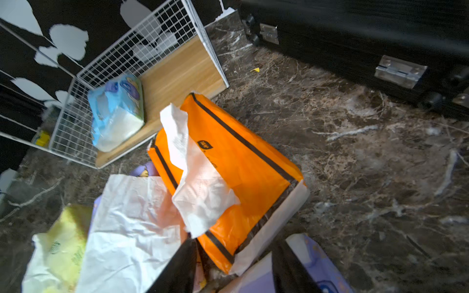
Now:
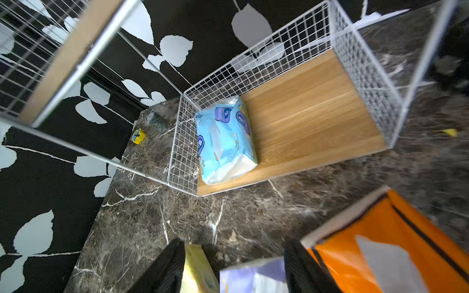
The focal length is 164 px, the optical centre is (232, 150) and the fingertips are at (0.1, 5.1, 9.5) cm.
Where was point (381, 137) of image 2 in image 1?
[222, 79]
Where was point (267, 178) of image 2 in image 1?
[154, 132]
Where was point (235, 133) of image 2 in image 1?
[120, 96]
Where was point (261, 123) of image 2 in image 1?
[152, 92]
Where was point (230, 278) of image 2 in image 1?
[98, 199]
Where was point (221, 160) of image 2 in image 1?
[105, 119]
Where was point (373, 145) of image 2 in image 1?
[217, 86]
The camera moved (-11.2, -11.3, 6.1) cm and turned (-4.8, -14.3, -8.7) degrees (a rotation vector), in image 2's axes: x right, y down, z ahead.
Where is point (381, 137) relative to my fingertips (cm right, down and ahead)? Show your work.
Match in image 1: (222, 79)
Lens distortion: small
Without the rotation = (222, 79) rotated by (4.8, 14.3, 8.7) degrees = (276, 62)
Shift in x = 276 - 381 = -105 px
Pixels from centre = 276 - 232 = 44 px
Depth = (focal length * move right - pixels from centre * move ahead) / shift = (164 * (-11.2) - 44 * 6.1) / (-105) = (-1836.8 - 268.4) / (-105) = -2105.2 / (-105) = 20.0 cm
Right of the camera = (x - centre x) * depth / focal length = (381 - 232) * 20.0 / 164 = 18.2 cm
Down from the camera = (y - centre y) * depth / focal length = (137 - 150) * 20.0 / 164 = -1.6 cm
From the fingertips = (right, down, depth) - fingertips = (18.2, -1.6, 20.0) - (0.1, 5.1, 9.5) = (18.1, -6.7, 10.5) cm
Is that point where the fingertips would close? no
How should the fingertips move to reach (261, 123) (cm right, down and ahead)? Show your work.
Match in image 1: (152, 92)
Lens distortion: small
Without the rotation = (152, 92) rotated by (4.8, 14.3, 8.7) degrees = (206, 73)
Shift in x = 206 - 261 = -55 px
Pixels from centre = 206 - 232 = -26 px
Depth = (focal length * move right - pixels from centre * move ahead) / shift = (164 * (-11.2) - (-26) * 6.1) / (-55) = (-1836.8 - (-158.6)) / (-55) = -1678.2 / (-55) = 30.5 cm
Right of the camera: about 5.5 cm
Down from the camera: about -4.6 cm
From the fingertips = (right, down, depth) - fingertips = (5.5, -4.6, 30.5) - (0.1, 5.1, 9.5) = (5.4, -9.7, 21.0) cm
Is that point where the fingertips would close? no
